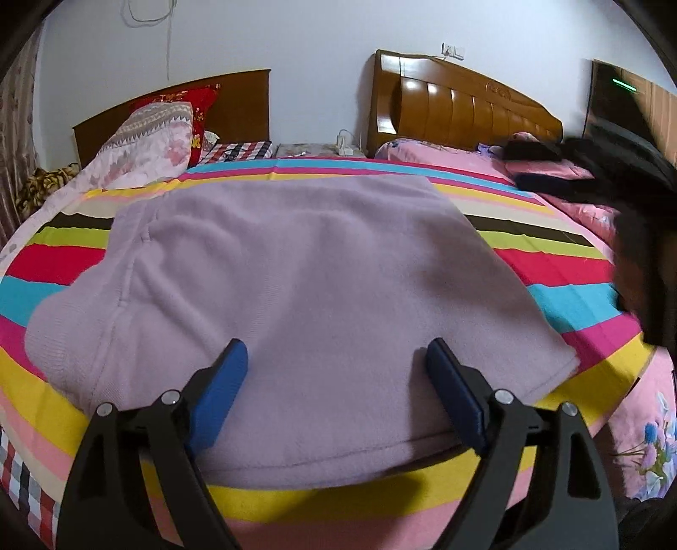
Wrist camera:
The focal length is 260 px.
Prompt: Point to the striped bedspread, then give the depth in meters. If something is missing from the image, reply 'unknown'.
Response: 550,271, 0.235m

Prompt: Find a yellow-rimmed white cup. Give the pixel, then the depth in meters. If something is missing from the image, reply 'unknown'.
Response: unknown

